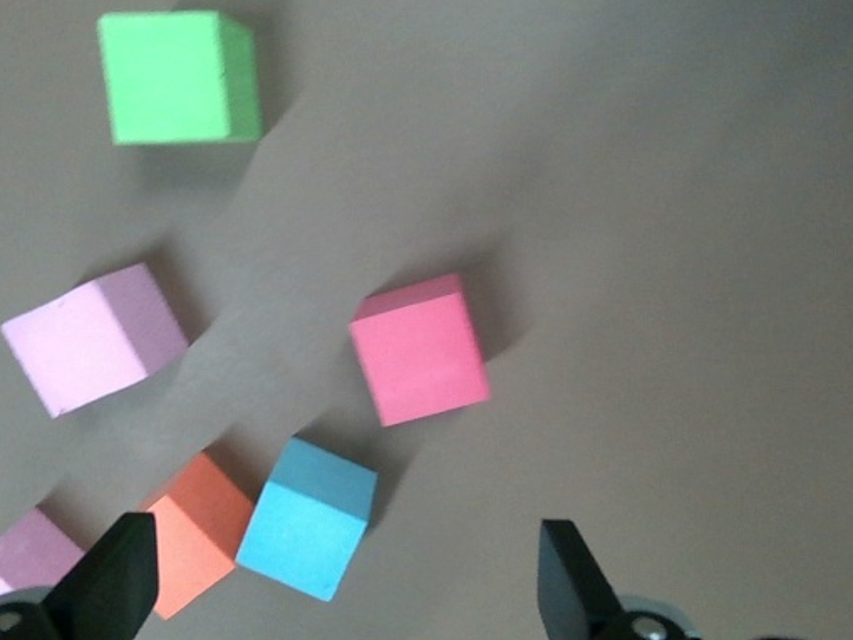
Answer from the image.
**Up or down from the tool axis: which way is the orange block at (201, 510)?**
In the gripper frame, pointing straight at the orange block at (201, 510) requires the gripper to move down.

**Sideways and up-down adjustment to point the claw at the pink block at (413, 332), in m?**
The move is 0.022 metres right and 0.034 metres up.

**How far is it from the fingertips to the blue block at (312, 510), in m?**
About 0.209 metres from the blue block at (312, 510).

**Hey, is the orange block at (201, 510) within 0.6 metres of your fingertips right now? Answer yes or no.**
yes

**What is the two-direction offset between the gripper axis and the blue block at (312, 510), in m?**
The alignment correction needed for the blue block at (312, 510) in the gripper's frame is 0.034 metres left and 0.069 metres down.

